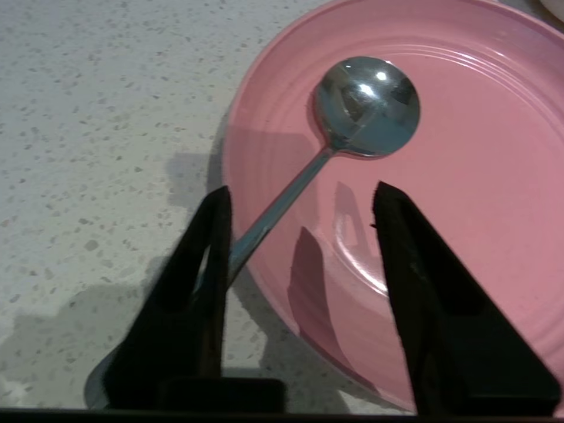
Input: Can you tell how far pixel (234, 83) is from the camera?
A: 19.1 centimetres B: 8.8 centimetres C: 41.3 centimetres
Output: A
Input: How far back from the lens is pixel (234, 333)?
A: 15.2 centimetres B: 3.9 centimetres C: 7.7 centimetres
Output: A
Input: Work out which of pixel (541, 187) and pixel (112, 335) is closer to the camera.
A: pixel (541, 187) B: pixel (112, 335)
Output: B
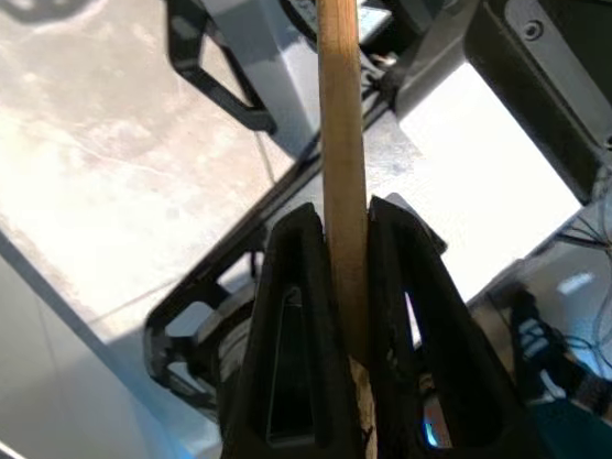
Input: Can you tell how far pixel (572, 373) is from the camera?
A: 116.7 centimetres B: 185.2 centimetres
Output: B
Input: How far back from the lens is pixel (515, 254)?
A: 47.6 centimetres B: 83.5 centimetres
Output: A
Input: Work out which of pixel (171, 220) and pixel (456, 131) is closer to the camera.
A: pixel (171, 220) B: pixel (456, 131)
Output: B
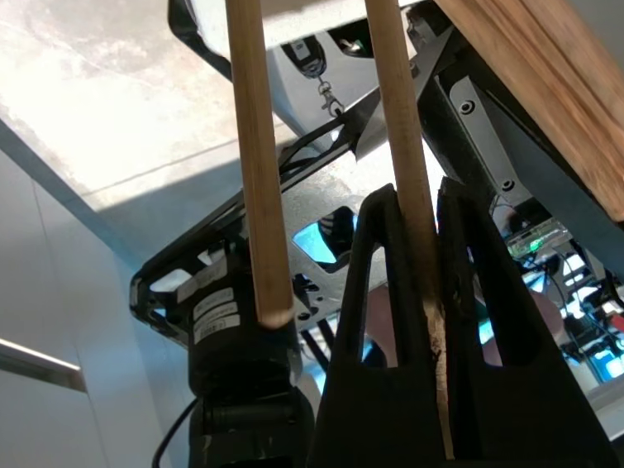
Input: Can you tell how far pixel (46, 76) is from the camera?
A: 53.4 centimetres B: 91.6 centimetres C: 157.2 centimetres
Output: B
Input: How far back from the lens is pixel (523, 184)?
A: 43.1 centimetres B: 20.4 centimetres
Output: A
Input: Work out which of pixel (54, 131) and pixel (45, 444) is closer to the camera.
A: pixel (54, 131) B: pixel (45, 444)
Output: B
